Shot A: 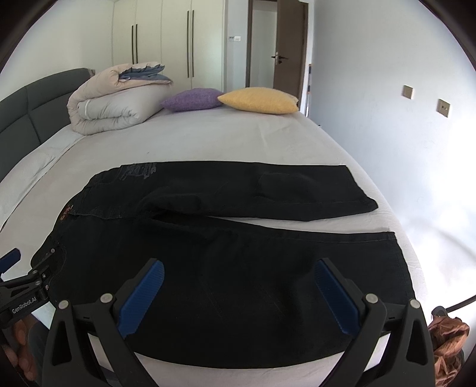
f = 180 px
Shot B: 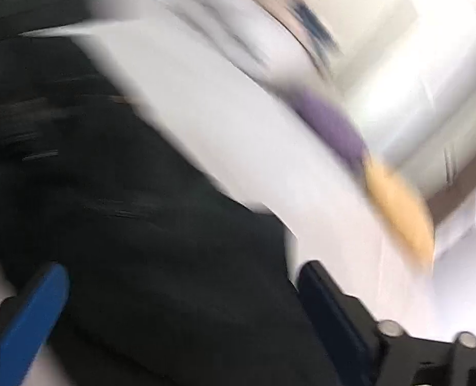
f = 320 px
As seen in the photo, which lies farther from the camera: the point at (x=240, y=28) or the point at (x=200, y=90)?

point at (x=240, y=28)

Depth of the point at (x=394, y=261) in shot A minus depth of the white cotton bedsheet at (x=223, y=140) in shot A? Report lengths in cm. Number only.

-38.7

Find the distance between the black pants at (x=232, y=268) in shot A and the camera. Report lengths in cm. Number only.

26.5

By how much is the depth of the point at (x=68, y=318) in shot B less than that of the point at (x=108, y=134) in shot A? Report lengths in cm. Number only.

67.5

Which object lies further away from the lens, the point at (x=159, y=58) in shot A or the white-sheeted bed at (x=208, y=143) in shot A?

point at (x=159, y=58) in shot A

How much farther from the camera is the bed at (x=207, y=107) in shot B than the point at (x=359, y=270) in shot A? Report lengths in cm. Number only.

33.7

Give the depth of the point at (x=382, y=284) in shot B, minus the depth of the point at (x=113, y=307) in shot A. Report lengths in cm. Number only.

58.2

